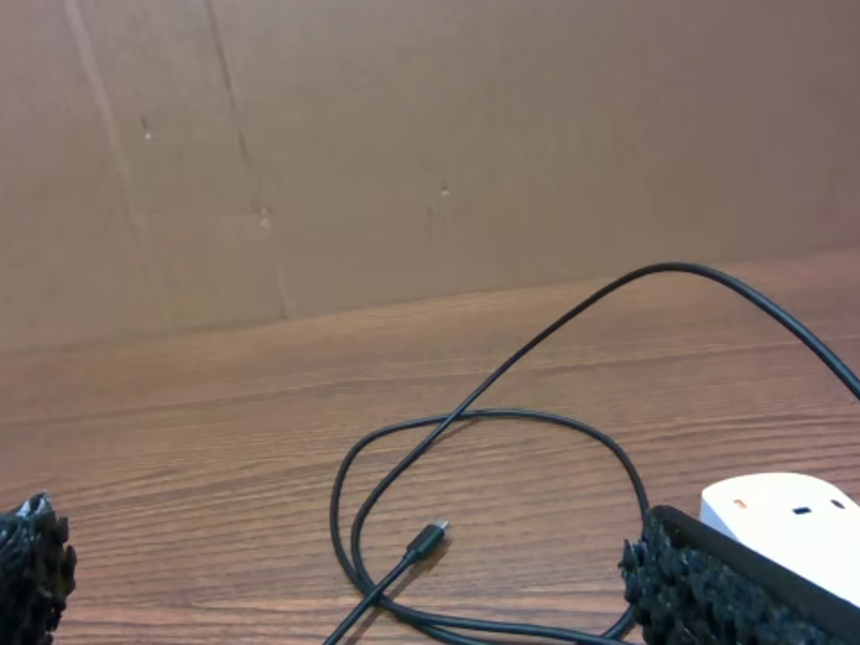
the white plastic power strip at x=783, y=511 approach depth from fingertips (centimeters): 14.2
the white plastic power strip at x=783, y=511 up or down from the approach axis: down
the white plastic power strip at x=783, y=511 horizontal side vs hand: right
